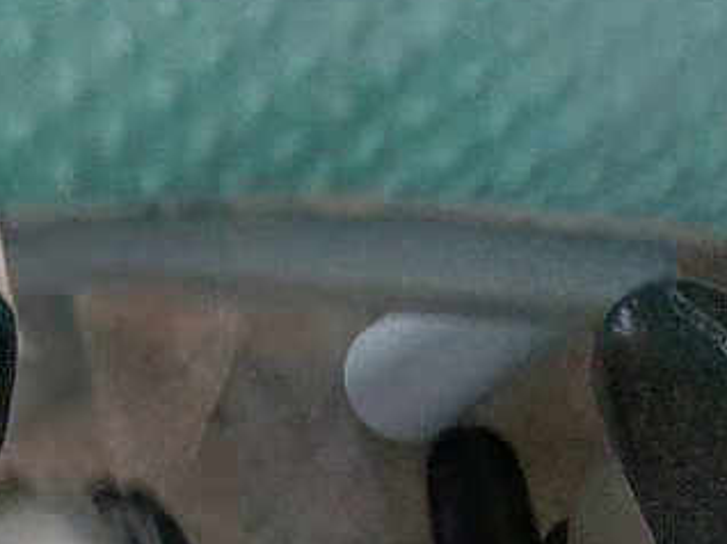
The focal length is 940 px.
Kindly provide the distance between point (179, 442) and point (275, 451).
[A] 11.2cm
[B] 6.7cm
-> B
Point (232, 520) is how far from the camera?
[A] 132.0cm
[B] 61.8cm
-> B
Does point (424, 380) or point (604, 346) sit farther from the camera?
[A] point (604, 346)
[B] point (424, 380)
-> B
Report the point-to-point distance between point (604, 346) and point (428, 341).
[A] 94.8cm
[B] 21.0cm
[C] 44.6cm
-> C
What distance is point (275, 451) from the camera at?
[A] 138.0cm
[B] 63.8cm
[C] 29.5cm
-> B
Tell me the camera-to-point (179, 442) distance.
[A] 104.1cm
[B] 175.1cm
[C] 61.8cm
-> C
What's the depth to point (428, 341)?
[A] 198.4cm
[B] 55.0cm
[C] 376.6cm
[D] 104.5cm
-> B
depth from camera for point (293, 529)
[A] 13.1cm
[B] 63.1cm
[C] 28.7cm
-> B
